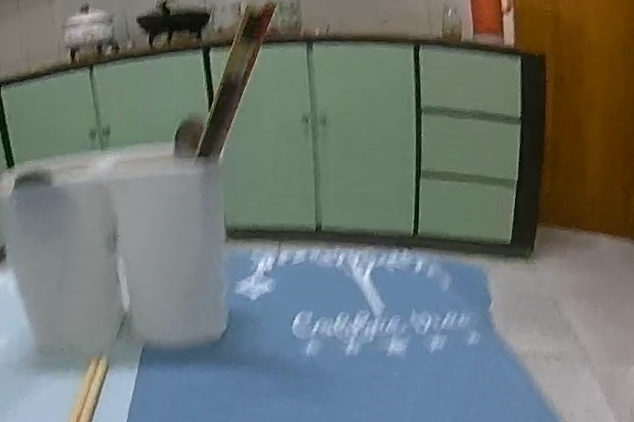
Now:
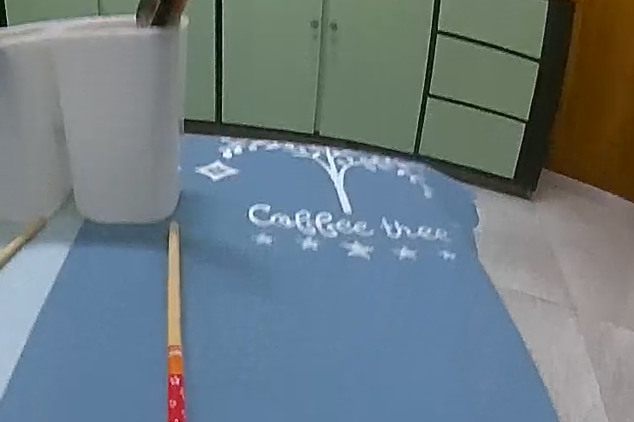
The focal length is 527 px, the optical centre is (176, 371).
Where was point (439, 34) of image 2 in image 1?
[423, 112]
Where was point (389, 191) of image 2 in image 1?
[411, 287]
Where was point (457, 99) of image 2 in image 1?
[449, 172]
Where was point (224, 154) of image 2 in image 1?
[259, 267]
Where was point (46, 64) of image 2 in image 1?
[104, 201]
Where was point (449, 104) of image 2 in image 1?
[441, 179]
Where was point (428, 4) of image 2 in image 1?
[409, 84]
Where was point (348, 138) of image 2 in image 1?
[351, 227]
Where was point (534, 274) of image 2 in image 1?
[543, 332]
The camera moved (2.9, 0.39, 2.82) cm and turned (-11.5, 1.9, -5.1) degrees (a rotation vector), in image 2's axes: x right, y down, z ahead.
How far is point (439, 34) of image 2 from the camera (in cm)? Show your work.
Same point in image 1: (423, 112)
Lens distortion: too large to triangulate
Estimated depth ~ 127.4 cm
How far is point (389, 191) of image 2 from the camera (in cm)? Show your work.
Same point in image 1: (411, 287)
Lens distortion: too large to triangulate
Estimated depth ~ 34.9 cm
